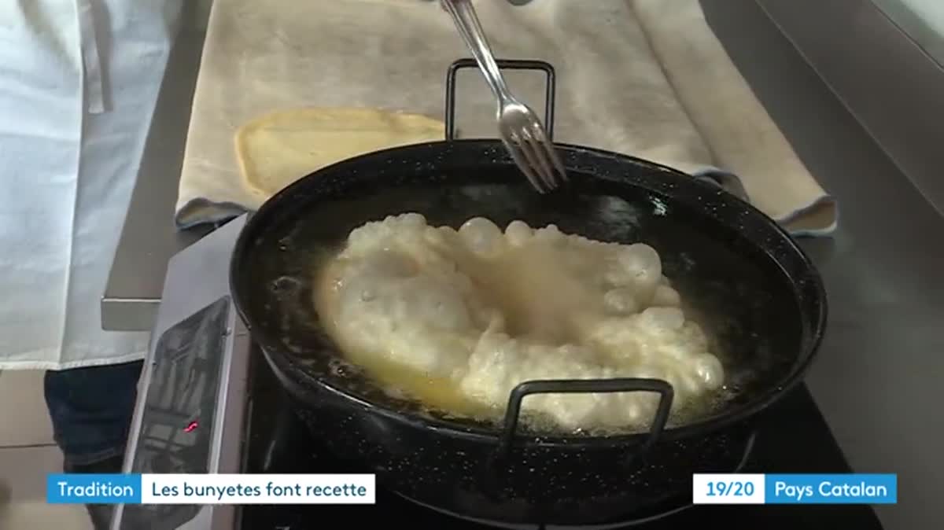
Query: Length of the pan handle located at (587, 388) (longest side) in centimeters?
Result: 8.4 cm.
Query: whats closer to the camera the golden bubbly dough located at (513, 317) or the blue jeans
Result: The golden bubbly dough.
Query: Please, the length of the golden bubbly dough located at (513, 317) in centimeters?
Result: 23.7 cm.
